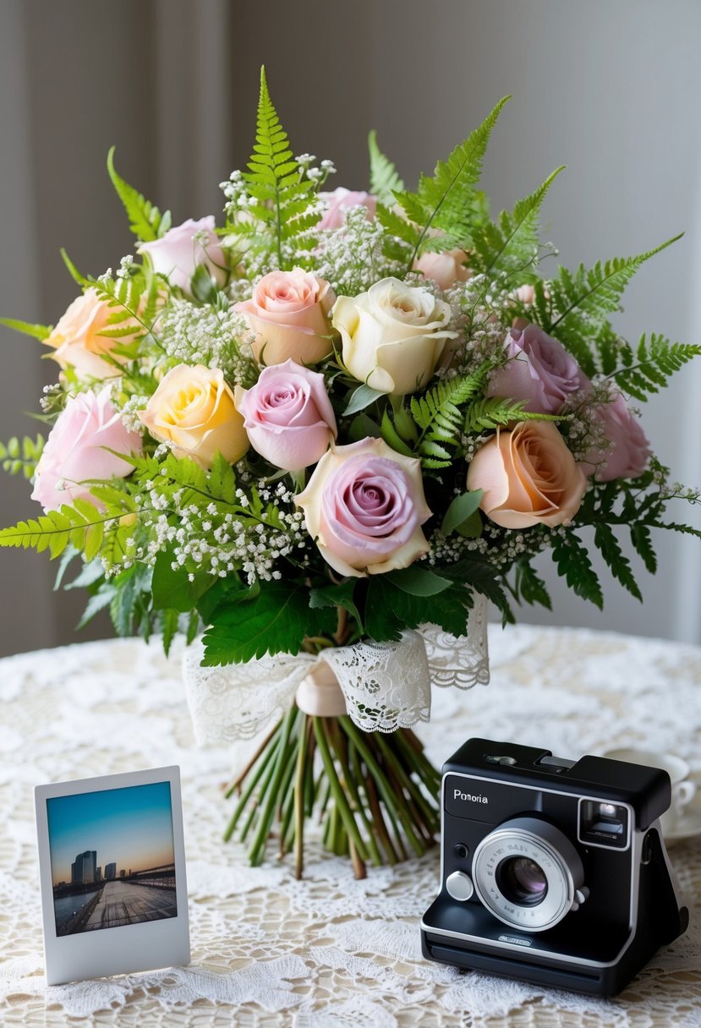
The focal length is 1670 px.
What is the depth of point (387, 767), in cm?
97.0
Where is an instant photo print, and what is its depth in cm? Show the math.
Position in the image: (112, 874)
Opposite edges: (108, 972), (116, 775)
Apparent size = √((116 - 108)² + (972 - 775)²) = 197 px
Actual size ≈ 9.7 cm
Distance from the camera = focal length · actual size / apparent size = 1670 · 9.7 / 197 = 82.2 cm
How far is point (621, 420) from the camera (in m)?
0.904
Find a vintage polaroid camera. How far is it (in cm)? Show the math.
Position in the image: (551, 869)
Opposite edges: (442, 789), (659, 945)
Apparent size = √((659 - 442)² + (945 - 789)²) = 267 px
Actual size ≈ 13.1 cm
Distance from the camera = focal length · actual size / apparent size = 1670 · 13.1 / 267 = 81.9 cm
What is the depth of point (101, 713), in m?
1.134
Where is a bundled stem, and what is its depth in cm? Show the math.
Position in the image: (339, 793)
Opposite edges: (230, 786), (435, 797)
Apparent size = √((435 - 230)² + (797 - 786)²) = 205 px
Actual size ≈ 11.9 cm
Distance from the camera = focal length · actual size / apparent size = 1670 · 11.9 / 205 = 96.9 cm
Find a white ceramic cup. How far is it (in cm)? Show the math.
Position in the image: (675, 775)
Opposite edges: (631, 746), (687, 806)
Apparent size = √((687 - 631)² + (806 - 746)²) = 82 px
Actual size ≈ 4.8 cm
Distance from the camera = focal length · actual size / apparent size = 1670 · 4.8 / 82 = 97.8 cm
